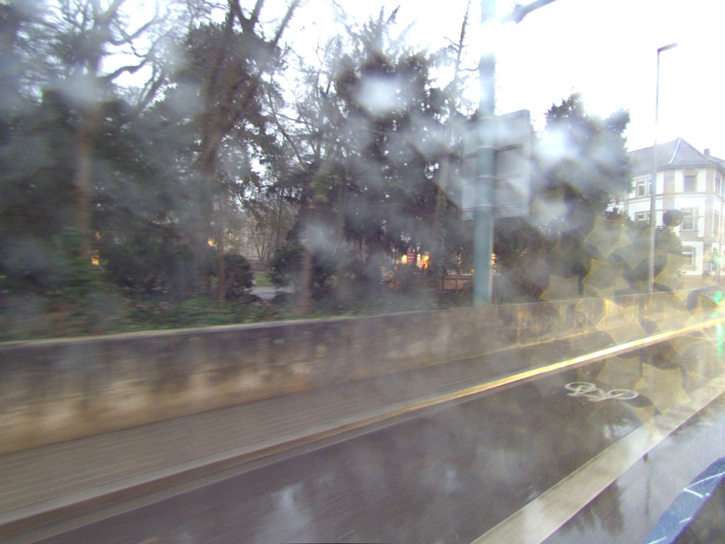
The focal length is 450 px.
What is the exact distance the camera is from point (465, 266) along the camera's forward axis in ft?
35.6

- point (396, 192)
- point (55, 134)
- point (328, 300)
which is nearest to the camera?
point (55, 134)

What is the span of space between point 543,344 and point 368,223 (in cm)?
717

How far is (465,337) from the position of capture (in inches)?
284

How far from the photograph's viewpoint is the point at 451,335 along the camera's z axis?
6.98 metres

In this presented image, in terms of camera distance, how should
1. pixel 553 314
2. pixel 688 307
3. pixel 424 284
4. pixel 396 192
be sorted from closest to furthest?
pixel 553 314
pixel 424 284
pixel 396 192
pixel 688 307

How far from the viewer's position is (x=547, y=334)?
9.23 meters

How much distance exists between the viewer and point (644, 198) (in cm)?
5188

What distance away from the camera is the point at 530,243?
13021 millimetres

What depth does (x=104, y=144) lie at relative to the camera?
6616mm

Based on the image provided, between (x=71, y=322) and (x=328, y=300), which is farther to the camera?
(x=328, y=300)

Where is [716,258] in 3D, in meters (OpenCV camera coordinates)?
(36.06, -1.40, 48.07)

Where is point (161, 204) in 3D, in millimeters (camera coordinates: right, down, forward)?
(-3315, -1070, 7234)

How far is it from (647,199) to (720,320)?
41906 mm

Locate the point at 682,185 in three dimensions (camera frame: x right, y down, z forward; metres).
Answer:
(33.08, -8.67, 48.56)

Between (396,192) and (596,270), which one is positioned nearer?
(396,192)

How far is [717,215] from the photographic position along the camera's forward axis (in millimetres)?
48006

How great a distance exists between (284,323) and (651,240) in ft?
57.8

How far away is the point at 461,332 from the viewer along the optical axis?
712 cm

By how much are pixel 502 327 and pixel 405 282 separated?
27.8 feet

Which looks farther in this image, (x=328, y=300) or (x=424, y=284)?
(x=328, y=300)

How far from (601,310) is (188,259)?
416 inches

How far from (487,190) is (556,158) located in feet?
25.8
